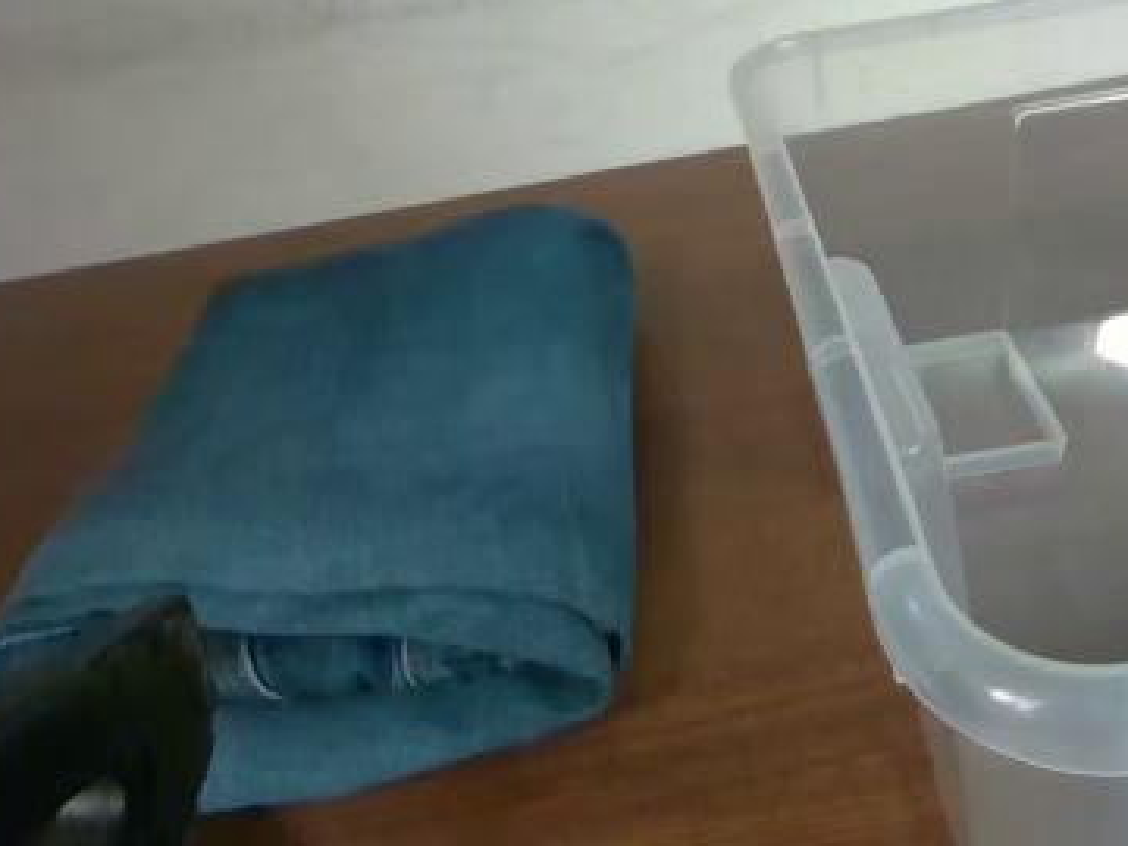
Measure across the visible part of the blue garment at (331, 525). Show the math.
Actual size ≈ 19.1 cm
Edges: (0, 612), (627, 448)
Size in pixels = sqrt((627 - 0)^2 + (612 - 448)^2) = 648 px
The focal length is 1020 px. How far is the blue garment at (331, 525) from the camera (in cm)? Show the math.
Distance = focal length * actual size / size in pixels = 1020 * 19.1 / 648 = 30.1 cm
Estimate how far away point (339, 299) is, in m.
0.42
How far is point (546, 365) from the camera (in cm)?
36.7
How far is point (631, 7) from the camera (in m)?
0.58
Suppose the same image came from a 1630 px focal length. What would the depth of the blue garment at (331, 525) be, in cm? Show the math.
Distance = focal length * actual size / size in pixels = 1630 * 19.1 / 648 = 48.0 cm
